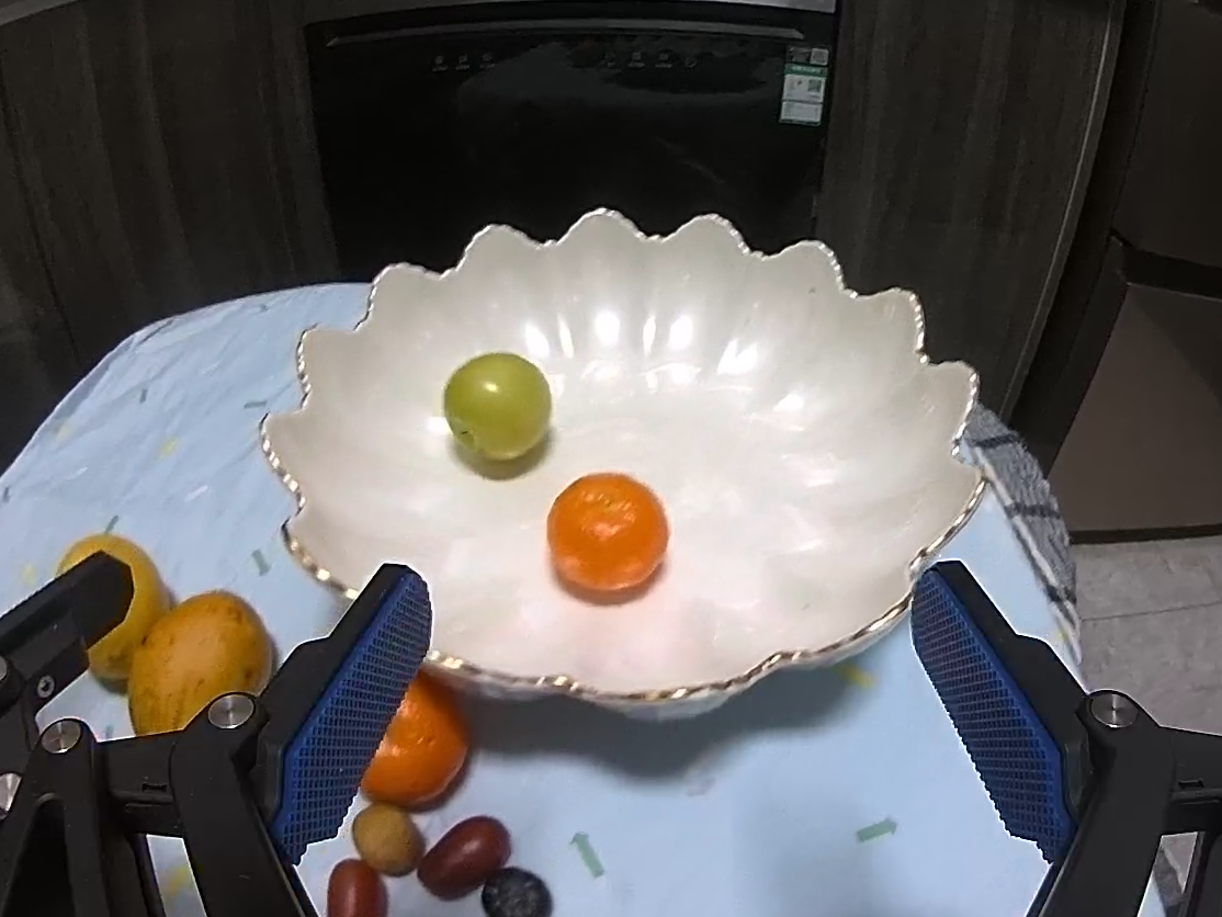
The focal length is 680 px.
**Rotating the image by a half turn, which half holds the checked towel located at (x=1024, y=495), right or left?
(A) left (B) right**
(A) left

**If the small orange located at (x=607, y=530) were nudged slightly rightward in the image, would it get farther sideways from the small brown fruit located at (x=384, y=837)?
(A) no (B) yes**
(B) yes

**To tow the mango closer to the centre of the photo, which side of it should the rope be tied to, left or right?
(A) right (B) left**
(A) right

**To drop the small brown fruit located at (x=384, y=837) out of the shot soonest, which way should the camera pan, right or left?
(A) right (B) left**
(A) right

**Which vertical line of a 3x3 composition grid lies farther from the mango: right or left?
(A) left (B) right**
(B) right

